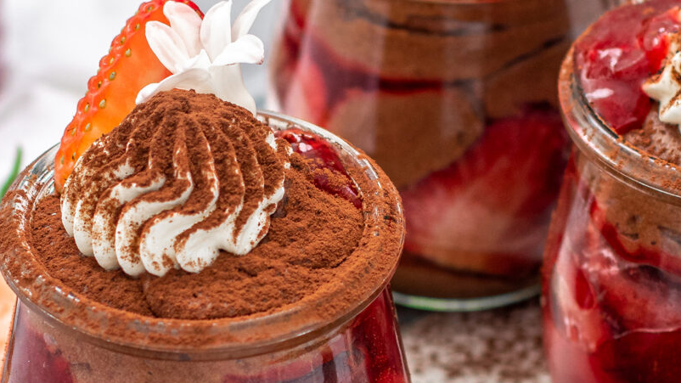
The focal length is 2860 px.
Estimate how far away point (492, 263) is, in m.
0.553
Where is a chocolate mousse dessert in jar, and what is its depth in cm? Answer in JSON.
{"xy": [199, 357], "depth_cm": 43.3}
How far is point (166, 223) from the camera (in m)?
0.442
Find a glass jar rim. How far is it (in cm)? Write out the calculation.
Position in the image: (211, 333)
Edges: (9, 284), (396, 263)
Apparent span = sqrt((396 - 9)^2 + (284 - 263)^2) = 388 px
True span ≈ 6.0 cm
Depth = focal length * true span / apparent span = 2860 * 6.0 / 388 = 44.2 cm
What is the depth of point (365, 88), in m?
0.531
